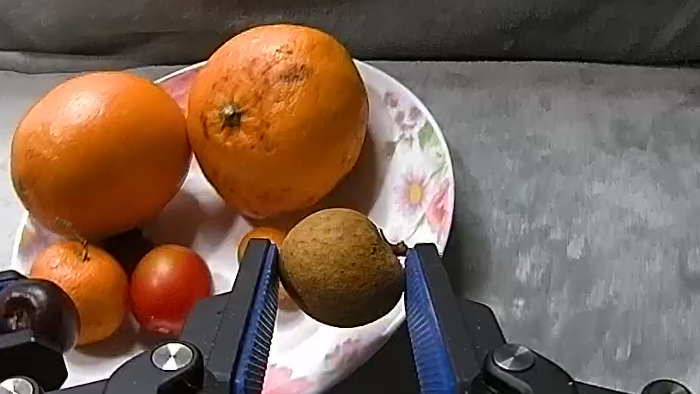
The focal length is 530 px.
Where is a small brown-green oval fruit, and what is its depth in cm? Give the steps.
Position in the image: (339, 264)
Edge pixels: (301, 220), (379, 318)
Span in the image = sqrt((379 - 301)^2 + (318 - 220)^2) = 125 px
Real span ≈ 2.8 cm
Depth = focal length * real span / span in the image = 530 * 2.8 / 125 = 11.9 cm
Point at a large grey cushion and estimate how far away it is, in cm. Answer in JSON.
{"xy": [696, 226], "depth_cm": 16.6}
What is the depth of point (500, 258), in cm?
18.1
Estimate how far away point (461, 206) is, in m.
0.202
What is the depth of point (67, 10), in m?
0.305
